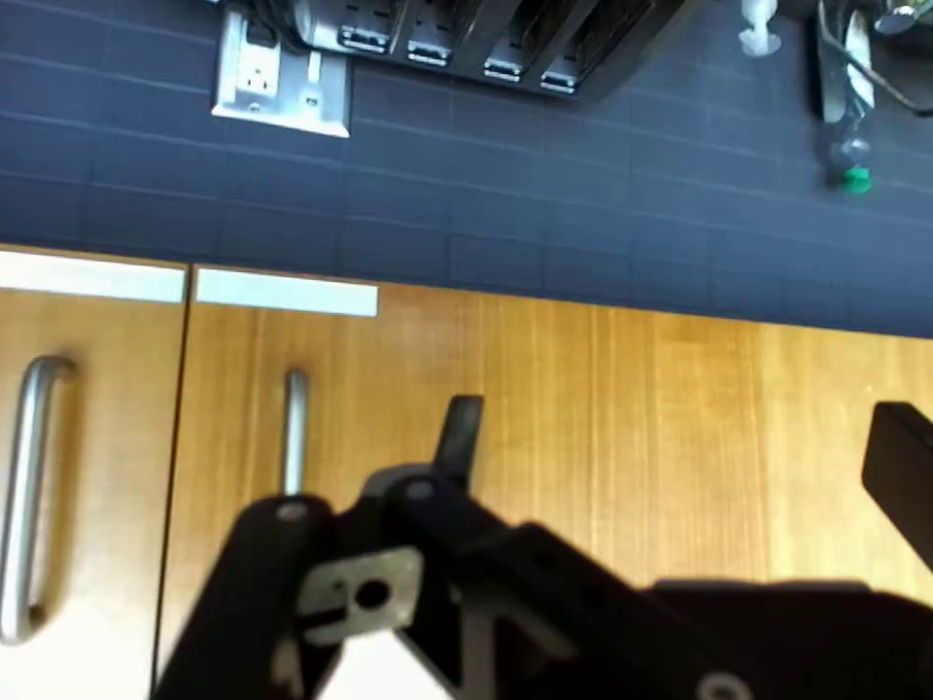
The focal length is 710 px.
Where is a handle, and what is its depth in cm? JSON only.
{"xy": [14, 625], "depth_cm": 24.6}
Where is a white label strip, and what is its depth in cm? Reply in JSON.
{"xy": [0, 268], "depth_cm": 28.7}
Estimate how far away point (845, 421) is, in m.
0.433
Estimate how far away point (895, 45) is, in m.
0.888
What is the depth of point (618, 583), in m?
0.088
